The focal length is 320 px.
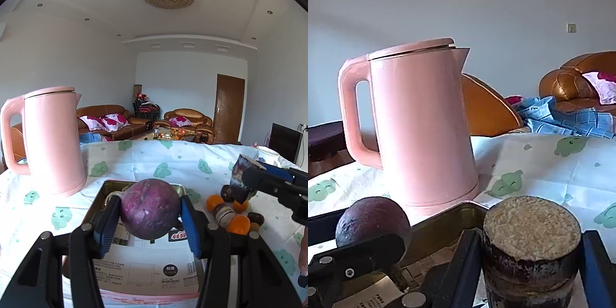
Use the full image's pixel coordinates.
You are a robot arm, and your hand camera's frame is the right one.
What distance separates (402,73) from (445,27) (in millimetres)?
2272

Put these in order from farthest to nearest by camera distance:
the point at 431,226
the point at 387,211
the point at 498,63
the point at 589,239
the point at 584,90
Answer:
1. the point at 498,63
2. the point at 584,90
3. the point at 431,226
4. the point at 387,211
5. the point at 589,239

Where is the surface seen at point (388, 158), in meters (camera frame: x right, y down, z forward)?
(-0.105, 0.006, 0.445)

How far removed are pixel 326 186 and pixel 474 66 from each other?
225.7 cm

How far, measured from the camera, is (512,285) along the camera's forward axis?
10.5 centimetres

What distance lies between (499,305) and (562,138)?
391 mm

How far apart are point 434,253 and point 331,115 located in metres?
2.333

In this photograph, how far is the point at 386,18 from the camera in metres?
2.324

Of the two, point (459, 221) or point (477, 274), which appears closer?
point (477, 274)

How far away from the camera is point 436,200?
432 millimetres

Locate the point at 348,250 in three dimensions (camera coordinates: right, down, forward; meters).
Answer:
(-0.060, 0.048, 0.153)

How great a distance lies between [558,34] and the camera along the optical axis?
2718 mm

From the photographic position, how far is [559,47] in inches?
108.42

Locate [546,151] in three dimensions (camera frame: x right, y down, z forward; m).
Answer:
(0.126, -0.004, 0.469)

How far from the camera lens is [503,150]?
51.6 cm

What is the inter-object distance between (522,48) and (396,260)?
2741 mm

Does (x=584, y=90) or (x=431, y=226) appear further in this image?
(x=584, y=90)

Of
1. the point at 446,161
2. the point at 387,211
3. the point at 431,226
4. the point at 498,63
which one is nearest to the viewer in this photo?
the point at 387,211

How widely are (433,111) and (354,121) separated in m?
0.140

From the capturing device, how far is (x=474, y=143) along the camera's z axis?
563mm

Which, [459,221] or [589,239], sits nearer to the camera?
[589,239]

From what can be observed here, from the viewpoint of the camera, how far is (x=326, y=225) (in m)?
0.201

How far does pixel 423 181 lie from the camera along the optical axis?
0.427 metres
